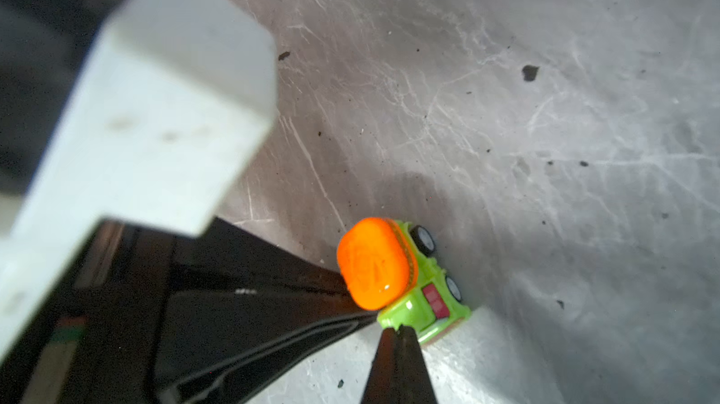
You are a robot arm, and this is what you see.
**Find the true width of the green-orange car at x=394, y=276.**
1.3 inches

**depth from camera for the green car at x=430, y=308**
4.3 inches

